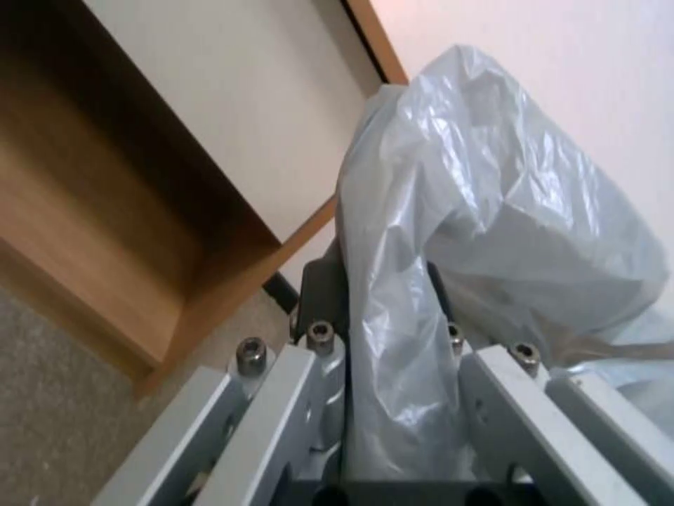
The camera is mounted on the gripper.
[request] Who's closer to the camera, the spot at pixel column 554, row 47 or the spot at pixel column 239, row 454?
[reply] the spot at pixel column 239, row 454
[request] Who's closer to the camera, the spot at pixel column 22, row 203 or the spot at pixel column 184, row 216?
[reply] the spot at pixel column 22, row 203
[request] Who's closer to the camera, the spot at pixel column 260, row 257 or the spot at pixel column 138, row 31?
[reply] the spot at pixel column 138, row 31
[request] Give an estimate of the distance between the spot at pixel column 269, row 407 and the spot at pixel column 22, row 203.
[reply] 427 millimetres
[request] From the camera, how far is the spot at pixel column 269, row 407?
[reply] 73 millimetres
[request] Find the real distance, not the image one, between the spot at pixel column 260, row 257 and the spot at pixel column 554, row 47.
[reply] 560 millimetres
